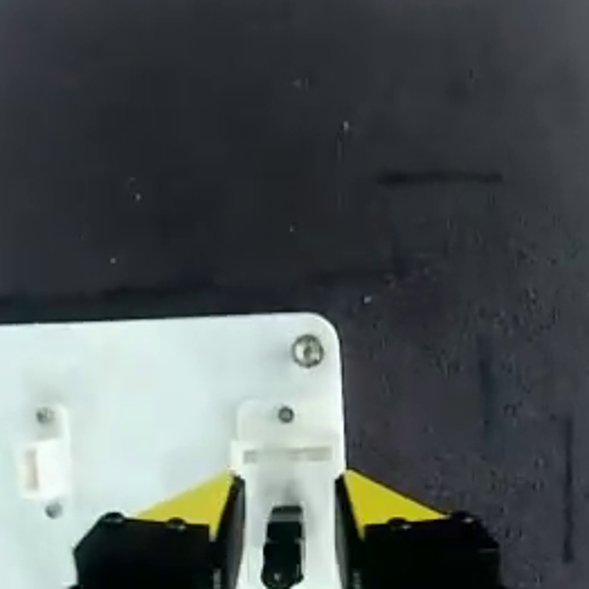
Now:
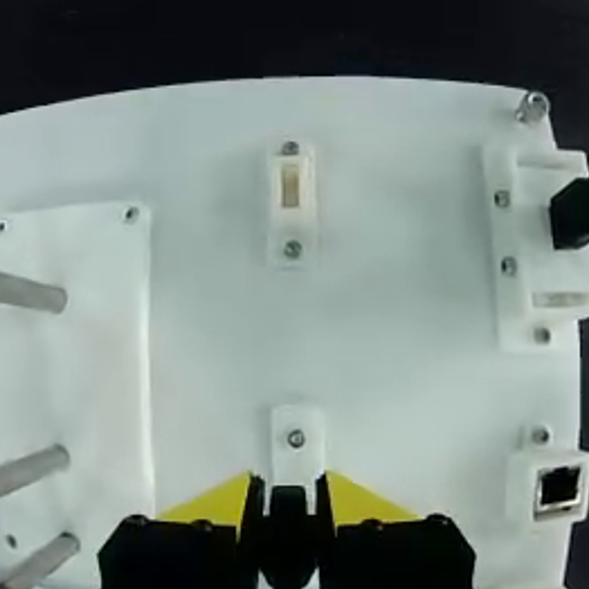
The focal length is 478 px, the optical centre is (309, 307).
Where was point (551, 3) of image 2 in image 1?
[384, 158]
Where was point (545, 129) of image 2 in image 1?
[321, 372]
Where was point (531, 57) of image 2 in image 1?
[334, 254]
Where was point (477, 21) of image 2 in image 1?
[269, 212]
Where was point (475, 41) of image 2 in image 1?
[260, 245]
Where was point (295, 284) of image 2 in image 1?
[62, 537]
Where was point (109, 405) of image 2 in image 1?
out of view
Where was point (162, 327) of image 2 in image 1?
out of view
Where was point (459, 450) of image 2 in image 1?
out of view
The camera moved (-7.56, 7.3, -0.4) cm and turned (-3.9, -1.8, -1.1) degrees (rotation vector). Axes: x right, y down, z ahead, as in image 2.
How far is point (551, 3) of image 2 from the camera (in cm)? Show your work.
In image 1: (384, 158)
Lens distortion: too large to triangulate
Depth by eye ≈ 16.0 cm
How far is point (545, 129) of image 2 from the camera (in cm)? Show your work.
In image 1: (321, 372)
Lens distortion: too large to triangulate
Depth by eye ≈ 14.6 cm
